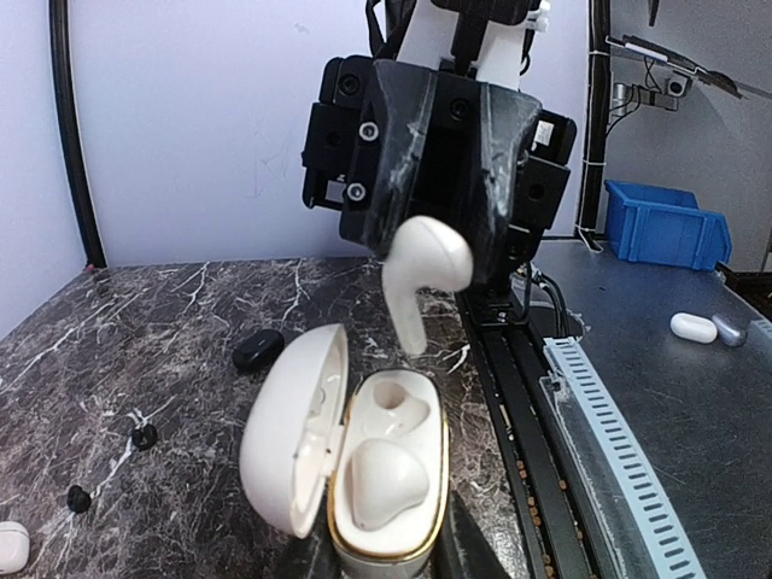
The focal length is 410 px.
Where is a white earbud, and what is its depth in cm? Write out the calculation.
Pixel: (430, 256)
Edge pixels: (392, 316), (452, 229)
Apparent span = sqrt((452 - 392)**2 + (316 - 229)**2) = 106 px
Actual span ~ 2.2 cm
Depth = focal length * actual span / apparent span = 410 * 2.2 / 106 = 8.5 cm
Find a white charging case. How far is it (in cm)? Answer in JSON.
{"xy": [296, 445], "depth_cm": 6.7}
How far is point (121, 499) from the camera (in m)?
0.263
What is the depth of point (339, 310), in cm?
53.3
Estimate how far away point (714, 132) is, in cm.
78.4
